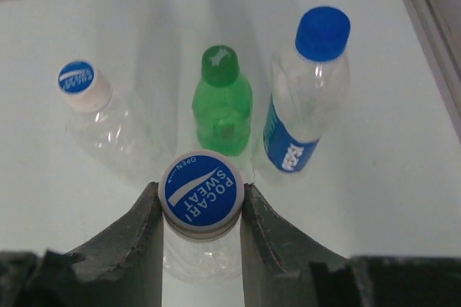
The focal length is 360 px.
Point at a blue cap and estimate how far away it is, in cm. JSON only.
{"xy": [324, 23], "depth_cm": 21.1}
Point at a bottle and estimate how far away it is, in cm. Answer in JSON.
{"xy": [201, 187], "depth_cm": 12.3}
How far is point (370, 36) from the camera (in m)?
0.49
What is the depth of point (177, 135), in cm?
44.7
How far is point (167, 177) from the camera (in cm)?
12.4
